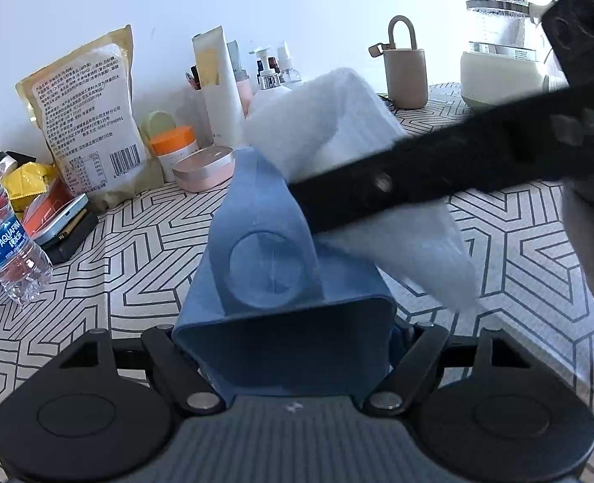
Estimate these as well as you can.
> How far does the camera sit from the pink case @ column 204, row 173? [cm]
Approximately 32.9 centimeters.
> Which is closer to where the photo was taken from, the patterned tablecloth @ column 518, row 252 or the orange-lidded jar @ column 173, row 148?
The nearer one is the patterned tablecloth.
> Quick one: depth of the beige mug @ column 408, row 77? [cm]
Close to 44.4 centimeters.
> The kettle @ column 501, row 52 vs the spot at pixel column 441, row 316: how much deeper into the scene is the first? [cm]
Just about 17.2 centimeters.
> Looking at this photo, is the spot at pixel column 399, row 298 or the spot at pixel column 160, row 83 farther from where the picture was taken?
Probably the spot at pixel column 160, row 83.
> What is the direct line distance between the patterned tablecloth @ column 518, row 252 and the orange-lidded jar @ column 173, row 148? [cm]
Approximately 38.3 centimeters.
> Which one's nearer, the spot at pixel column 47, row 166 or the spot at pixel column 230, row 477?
Pretty sure it's the spot at pixel column 230, row 477.
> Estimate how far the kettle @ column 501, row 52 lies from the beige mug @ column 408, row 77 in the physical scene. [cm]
approx 17.1 centimeters
